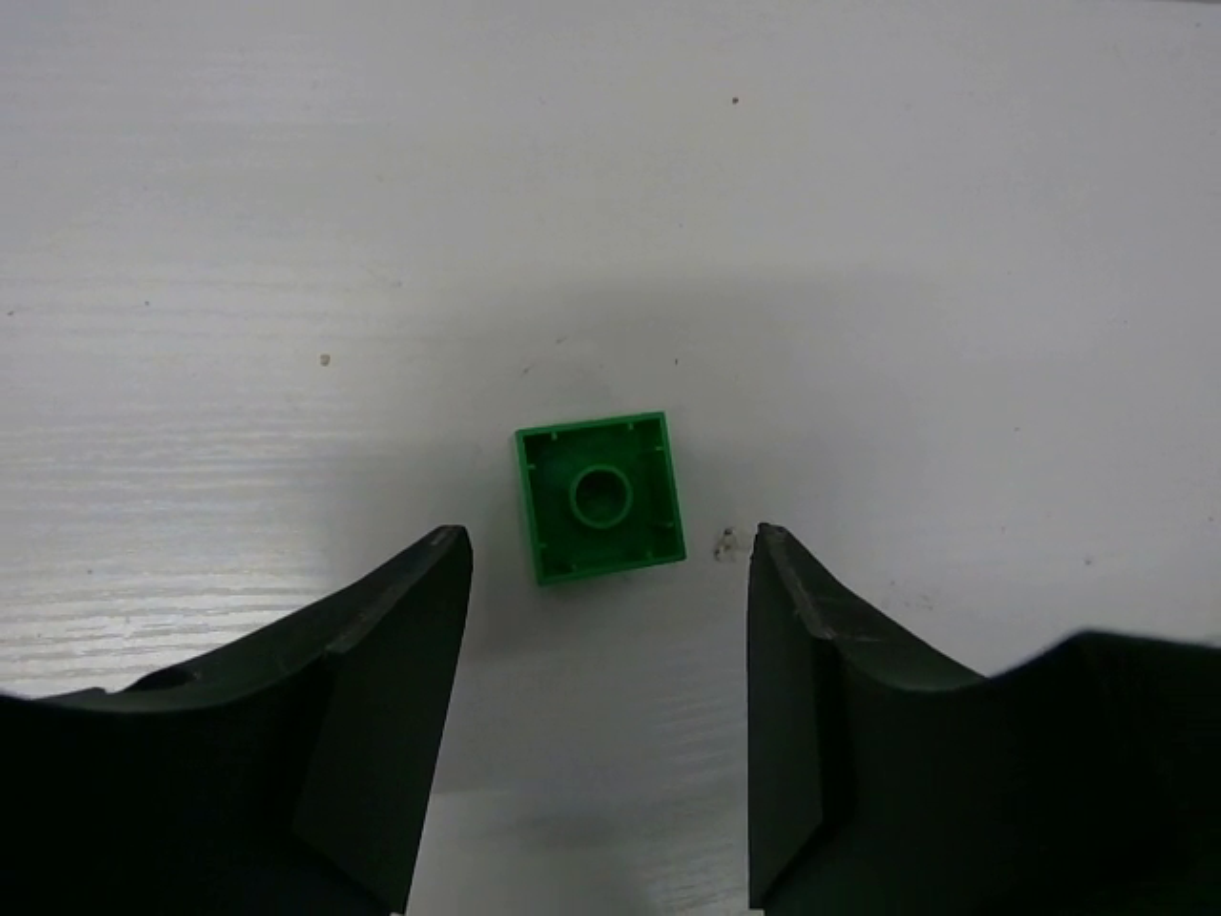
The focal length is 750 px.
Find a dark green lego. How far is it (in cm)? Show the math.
Pixel: (600, 491)
Edge pixels: (589, 422), (611, 571)
Size in pixels = √((611 − 589)² + (571 − 422)²) = 151 px
Physical size ≈ 3.3 cm
Distance from the camera = focal length × physical size ÷ size in pixels = 750 × 3.3 ÷ 151 = 16.4 cm
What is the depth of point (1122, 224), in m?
0.213
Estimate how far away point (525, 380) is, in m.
0.175
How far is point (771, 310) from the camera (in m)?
0.189
